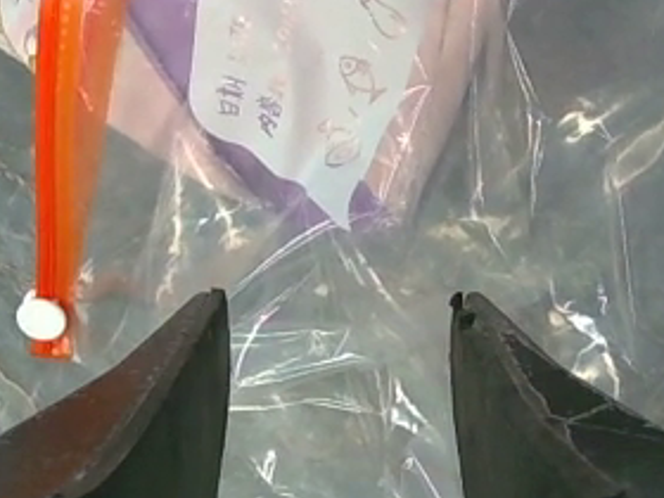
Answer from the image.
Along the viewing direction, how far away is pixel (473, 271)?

26.1 centimeters.

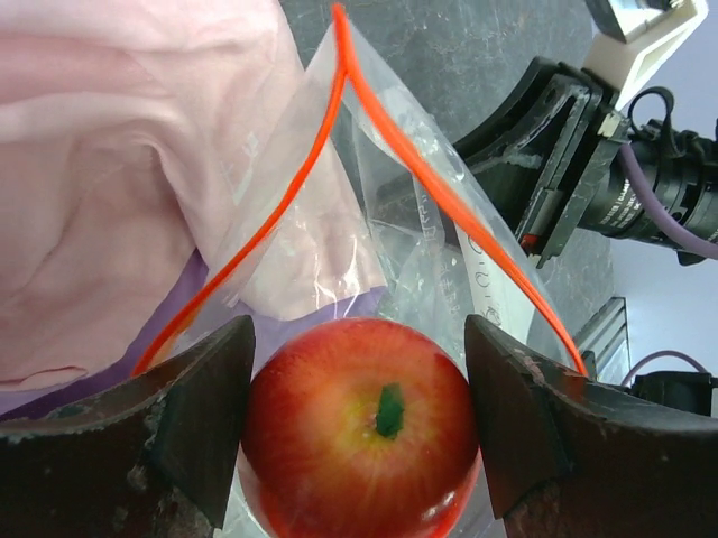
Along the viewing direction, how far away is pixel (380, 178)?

26.2 centimeters.

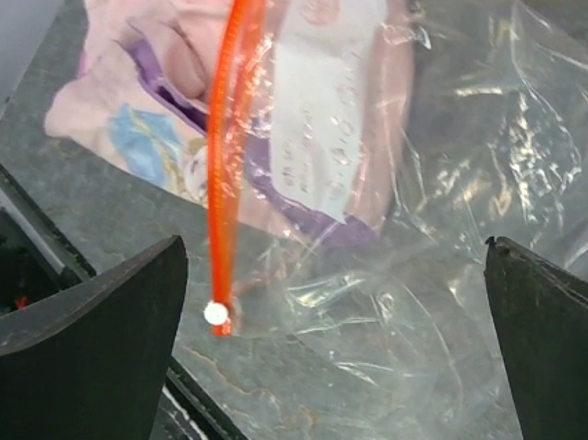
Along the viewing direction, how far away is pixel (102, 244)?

49.6 centimeters.

